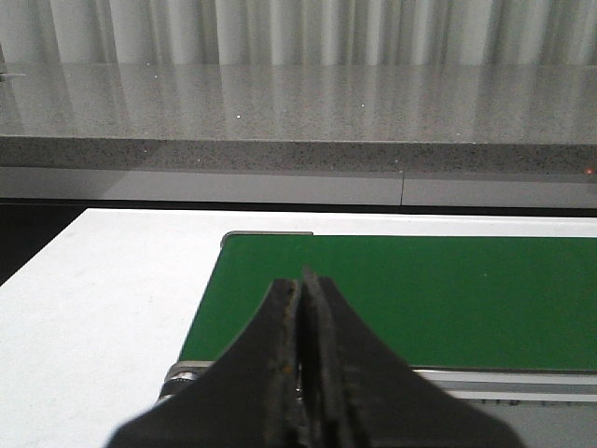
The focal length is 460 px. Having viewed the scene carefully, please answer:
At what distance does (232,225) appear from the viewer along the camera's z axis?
22.16 inches

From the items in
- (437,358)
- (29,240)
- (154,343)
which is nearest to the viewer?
(437,358)

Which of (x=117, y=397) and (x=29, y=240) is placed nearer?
(x=117, y=397)

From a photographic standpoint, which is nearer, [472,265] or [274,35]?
[472,265]

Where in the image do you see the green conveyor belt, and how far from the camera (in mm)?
(409,295), 319 mm

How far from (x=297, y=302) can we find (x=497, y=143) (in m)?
0.499

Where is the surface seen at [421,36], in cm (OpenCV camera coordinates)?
(25.8, -35.2, 97.5)

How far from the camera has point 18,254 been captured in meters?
0.660

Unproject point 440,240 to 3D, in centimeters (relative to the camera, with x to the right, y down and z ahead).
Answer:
(11.9, 3.1, 38.6)

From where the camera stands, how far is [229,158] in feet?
1.865

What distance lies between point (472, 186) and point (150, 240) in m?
0.394

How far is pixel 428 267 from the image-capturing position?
35.0 cm

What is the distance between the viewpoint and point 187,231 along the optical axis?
0.548 m

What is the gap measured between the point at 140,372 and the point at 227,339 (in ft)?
0.358

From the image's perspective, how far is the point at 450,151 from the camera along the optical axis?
0.543 m

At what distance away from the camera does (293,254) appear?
0.369 m

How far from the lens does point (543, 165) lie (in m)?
0.542

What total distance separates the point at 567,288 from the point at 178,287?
12.96 inches
